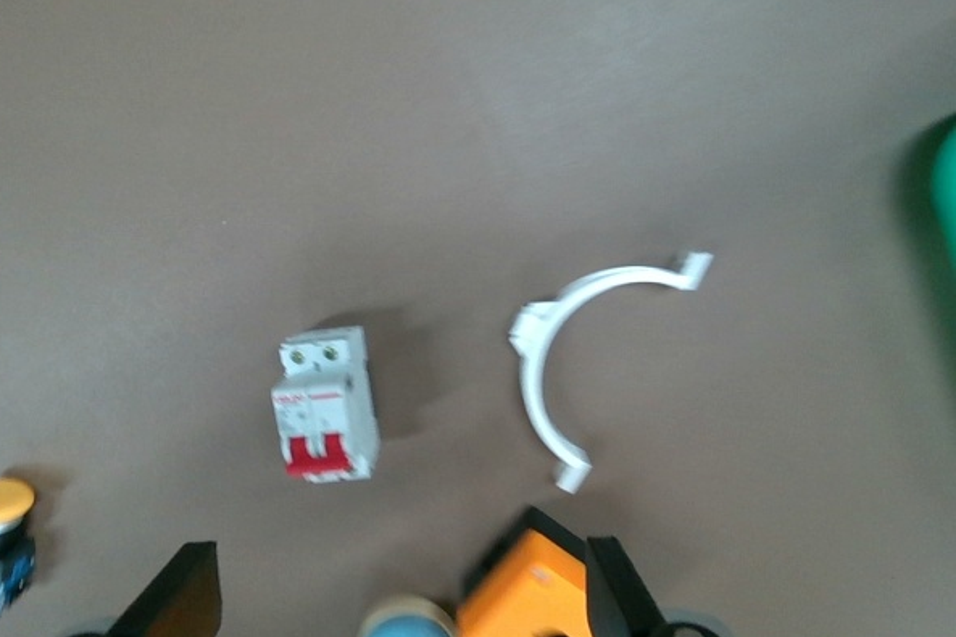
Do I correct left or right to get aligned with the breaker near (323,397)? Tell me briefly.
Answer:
I'm going with left.
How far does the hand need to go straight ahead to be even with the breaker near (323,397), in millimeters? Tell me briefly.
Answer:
145 millimetres from the fingertips.
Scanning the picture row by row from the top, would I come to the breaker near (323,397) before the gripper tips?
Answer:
Yes.
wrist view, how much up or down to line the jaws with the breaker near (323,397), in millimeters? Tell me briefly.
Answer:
A correction of 7 millimetres up.
